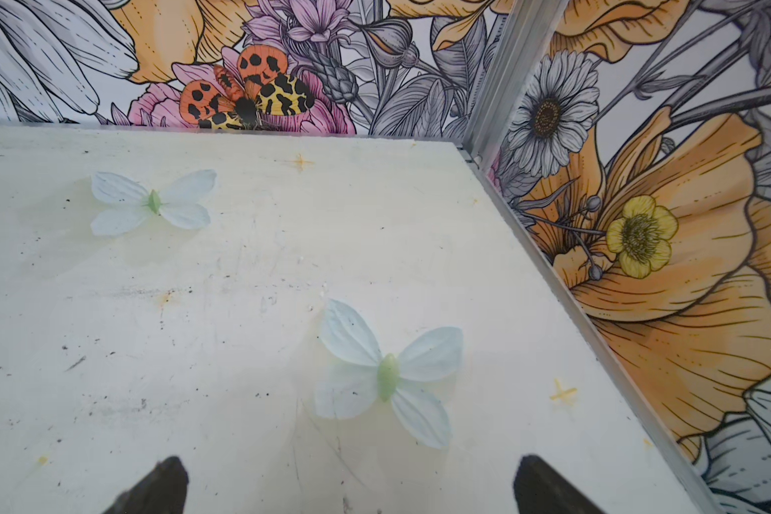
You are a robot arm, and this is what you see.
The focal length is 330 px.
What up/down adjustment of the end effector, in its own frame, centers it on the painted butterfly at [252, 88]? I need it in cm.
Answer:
up: 10.0 cm
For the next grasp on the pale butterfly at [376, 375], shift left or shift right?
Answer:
right
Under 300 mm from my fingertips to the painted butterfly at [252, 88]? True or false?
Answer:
false
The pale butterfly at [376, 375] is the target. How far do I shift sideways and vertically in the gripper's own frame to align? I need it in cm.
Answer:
right: 1.8 cm, down: 6.4 cm
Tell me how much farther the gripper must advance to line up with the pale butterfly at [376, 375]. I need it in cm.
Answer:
around 11.0 cm
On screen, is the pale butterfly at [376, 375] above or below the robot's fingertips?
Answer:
above
